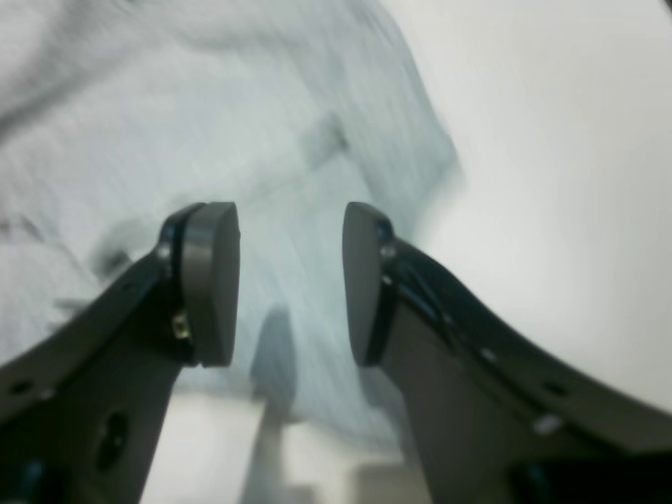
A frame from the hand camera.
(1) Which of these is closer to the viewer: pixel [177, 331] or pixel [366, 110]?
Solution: Pixel [177, 331].
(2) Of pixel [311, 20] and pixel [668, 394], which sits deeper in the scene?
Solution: Pixel [311, 20].
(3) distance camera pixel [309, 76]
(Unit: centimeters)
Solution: 26.6 centimeters.
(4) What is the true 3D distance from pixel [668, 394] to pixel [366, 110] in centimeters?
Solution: 22.1 centimeters.
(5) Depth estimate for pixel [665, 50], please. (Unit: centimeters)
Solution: 27.2 centimeters.
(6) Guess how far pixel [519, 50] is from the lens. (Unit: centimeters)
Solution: 27.4 centimeters.
